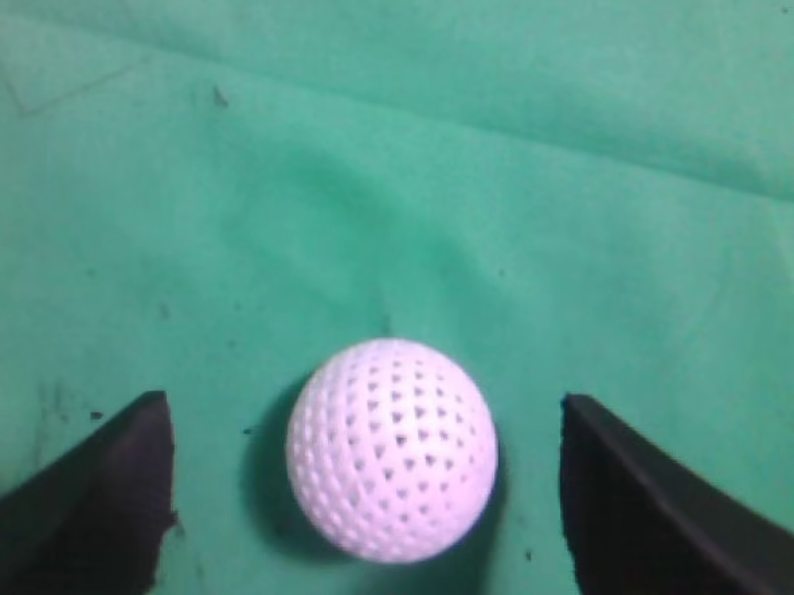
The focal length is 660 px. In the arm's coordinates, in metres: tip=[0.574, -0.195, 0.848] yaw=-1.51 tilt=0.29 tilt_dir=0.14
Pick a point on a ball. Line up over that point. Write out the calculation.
Ball: pixel (391, 451)
Going straight down, the gripper lands at: (360, 386)
Error right in the image ≈ 0.005 m
Error up in the image ≈ -0.008 m
Image right, in the arm's axes = (cos(yaw), sin(yaw)) = (cos(-1.51), sin(-1.51)) = (0.061, -0.998)
Image up, in the arm's axes = (-sin(yaw), cos(yaw)) = (0.998, 0.061)
Move = error right · image right + error up · image up = 0.005 · (0.061, -0.998) + (-0.008) · (0.998, 0.061) = (-0.008, -0.005) m
Goal = tip + move = (0.574, -0.195) + (-0.008, -0.005) = (0.566, -0.200) m
Length of the move = √((-0.008)² + (-0.005)²) = 0.009 m
Already lined up (within 0.02 m)? 0.009 < 0.02, so yes
